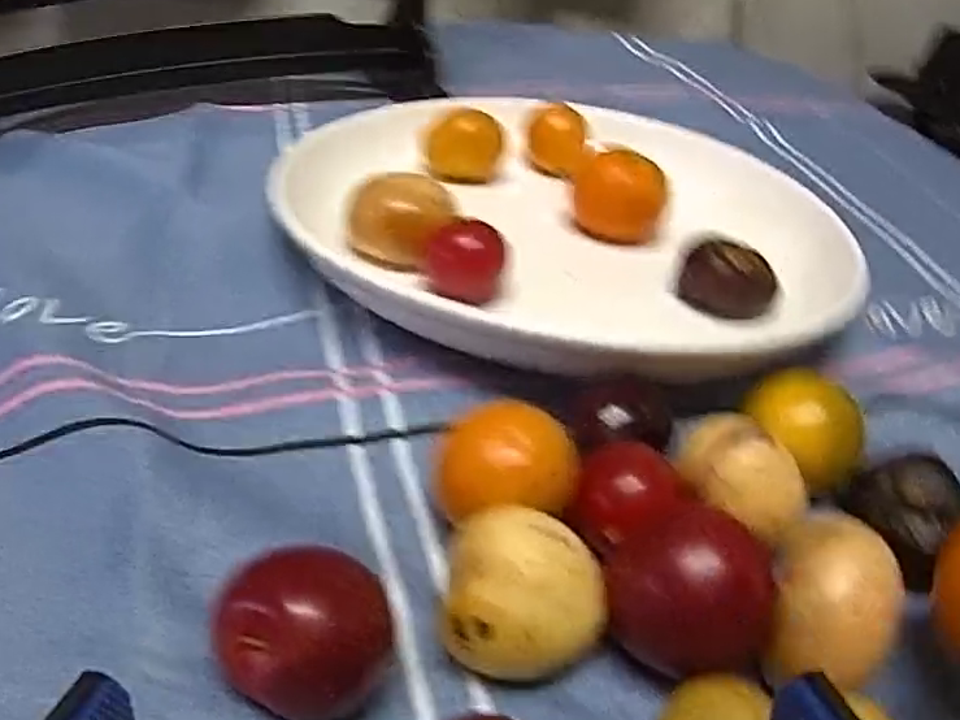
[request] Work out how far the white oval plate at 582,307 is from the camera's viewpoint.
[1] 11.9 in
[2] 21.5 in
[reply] 1
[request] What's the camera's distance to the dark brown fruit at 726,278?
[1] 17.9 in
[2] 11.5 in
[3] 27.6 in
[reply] 2
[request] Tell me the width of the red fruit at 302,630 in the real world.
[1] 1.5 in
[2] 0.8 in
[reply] 1
